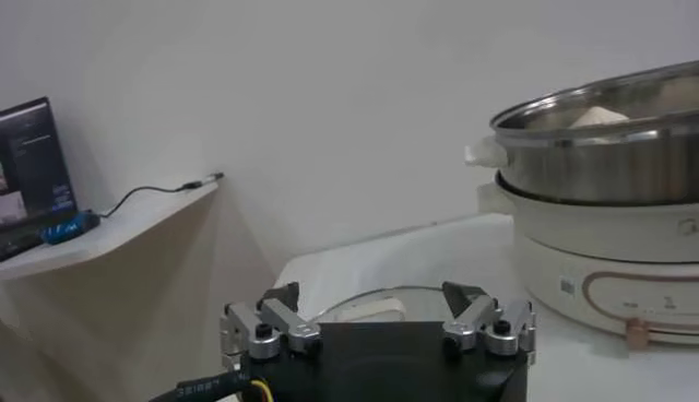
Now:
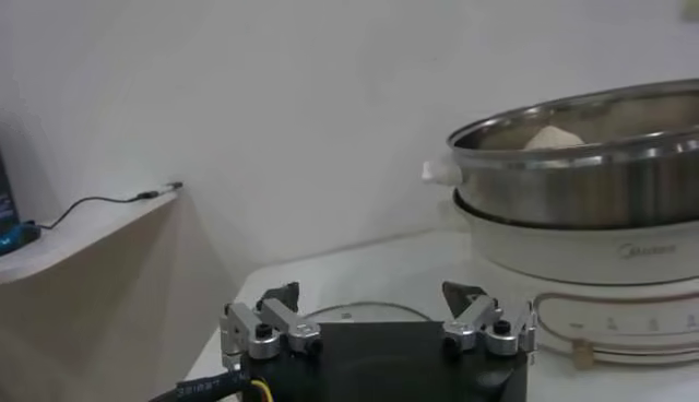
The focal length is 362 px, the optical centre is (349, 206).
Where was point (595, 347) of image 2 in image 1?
[651, 327]
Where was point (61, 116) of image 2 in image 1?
[113, 112]
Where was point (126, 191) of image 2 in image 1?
[172, 181]
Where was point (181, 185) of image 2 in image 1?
[223, 175]
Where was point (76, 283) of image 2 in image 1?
[127, 270]
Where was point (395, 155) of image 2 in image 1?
[431, 143]
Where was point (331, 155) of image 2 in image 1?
[367, 144]
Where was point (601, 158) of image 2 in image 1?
[656, 132]
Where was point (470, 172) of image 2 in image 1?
[515, 152]
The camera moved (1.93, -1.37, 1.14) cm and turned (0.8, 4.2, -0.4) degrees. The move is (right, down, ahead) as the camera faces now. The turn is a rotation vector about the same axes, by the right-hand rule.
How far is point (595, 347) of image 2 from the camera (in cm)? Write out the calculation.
In image 1: (651, 327)
Lens distortion: small
Corrected for the turn = (651, 327) rotated by (-0.8, -4.2, 0.4) degrees = (609, 328)
Disparity in y = 328 − 347 = -19 px
Pixels from centre = 328 − 206 = 122 px
Depth = (focal length × move down − pixels from centre × move ahead) ÷ disparity = (362 × (-1.37) − 122 × 1.14) ÷ (-19) = (-495.94 − 139.08) ÷ (-19) = -635.02 ÷ (-19) = 33.4 cm
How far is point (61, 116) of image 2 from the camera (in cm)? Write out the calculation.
In image 1: (113, 112)
Lens distortion: small
Corrected for the turn = (113, 112) rotated by (-0.8, -4.2, 0.4) degrees = (75, 111)
Disparity in x = 75 − 61 = 14 px
Pixels from centre = 75 − 349 = -274 px
Depth = (focal length × move right − pixels from centre × move ahead) ÷ disparity = (362 × 1.93 − (-274) × 1.14) ÷ 14 = (698.66 − (-312.36)) ÷ 14 = 1011.02 ÷ 14 = 72.2 cm
